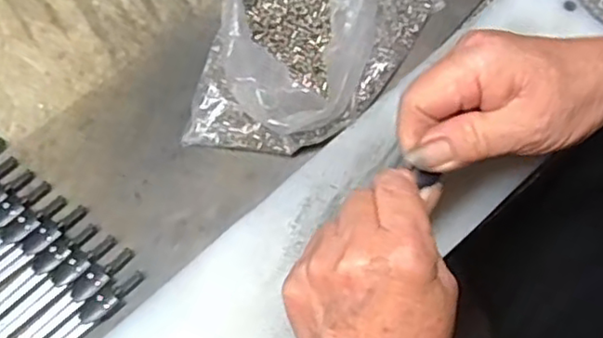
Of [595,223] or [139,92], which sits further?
[595,223]

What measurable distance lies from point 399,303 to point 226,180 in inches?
6.52

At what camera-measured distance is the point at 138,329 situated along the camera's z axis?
357mm

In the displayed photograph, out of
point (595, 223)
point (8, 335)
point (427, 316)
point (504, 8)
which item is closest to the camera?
point (427, 316)

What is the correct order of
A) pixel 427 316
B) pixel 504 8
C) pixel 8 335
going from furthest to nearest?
pixel 504 8 > pixel 8 335 > pixel 427 316

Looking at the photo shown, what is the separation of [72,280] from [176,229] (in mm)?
65

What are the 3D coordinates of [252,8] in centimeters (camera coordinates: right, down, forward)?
(-3.0, -9.5, 40.4)

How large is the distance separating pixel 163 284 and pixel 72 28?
17.9cm

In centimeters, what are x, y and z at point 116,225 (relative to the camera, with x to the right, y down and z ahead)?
(-11.0, 3.4, 38.2)

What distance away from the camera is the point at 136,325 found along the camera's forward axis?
35.8 centimetres

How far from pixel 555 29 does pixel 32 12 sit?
0.328m

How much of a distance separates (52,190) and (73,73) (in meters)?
0.078

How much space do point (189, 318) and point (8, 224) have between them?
12.1 cm

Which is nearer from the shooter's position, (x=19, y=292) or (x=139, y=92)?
(x=19, y=292)

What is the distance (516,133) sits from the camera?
28.5 cm

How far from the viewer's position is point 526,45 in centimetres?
28.5

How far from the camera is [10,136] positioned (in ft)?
1.327

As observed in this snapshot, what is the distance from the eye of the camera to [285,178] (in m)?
0.383

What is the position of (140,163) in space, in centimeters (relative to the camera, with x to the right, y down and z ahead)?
(-9.8, -0.2, 39.6)

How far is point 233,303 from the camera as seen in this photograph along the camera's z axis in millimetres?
357

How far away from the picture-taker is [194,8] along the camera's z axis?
1.398 ft

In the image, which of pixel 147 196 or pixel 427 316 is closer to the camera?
pixel 427 316

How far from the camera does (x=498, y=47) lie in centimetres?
28.3
